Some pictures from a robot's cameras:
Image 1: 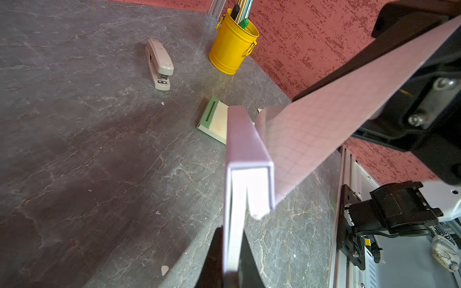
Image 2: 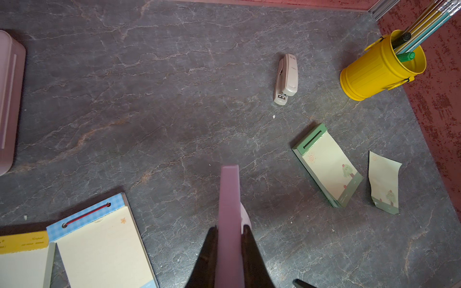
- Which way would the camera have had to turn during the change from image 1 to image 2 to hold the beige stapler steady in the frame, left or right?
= right
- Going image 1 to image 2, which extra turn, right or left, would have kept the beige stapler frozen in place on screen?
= right
